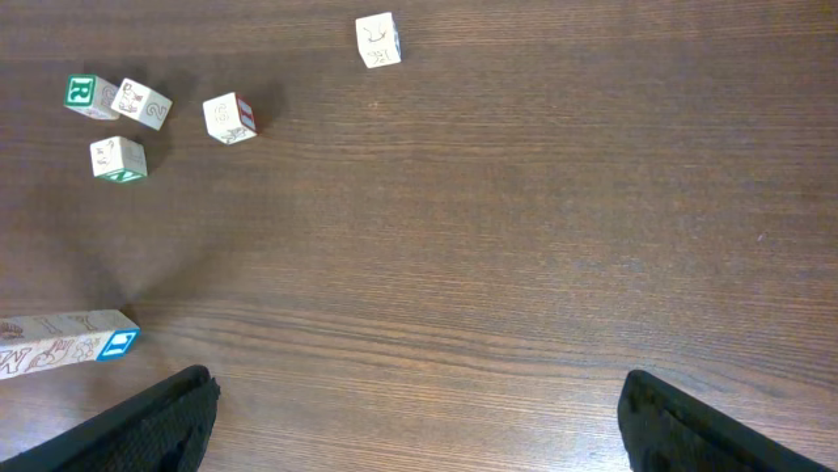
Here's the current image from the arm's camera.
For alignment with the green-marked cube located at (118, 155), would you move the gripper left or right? Left
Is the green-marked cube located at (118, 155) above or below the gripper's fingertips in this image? Above
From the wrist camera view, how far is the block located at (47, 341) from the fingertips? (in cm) 34 centimeters
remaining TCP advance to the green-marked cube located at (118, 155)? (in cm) 29 centimeters
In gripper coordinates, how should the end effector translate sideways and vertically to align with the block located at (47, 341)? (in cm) 26 centimeters left / 12 centimeters down
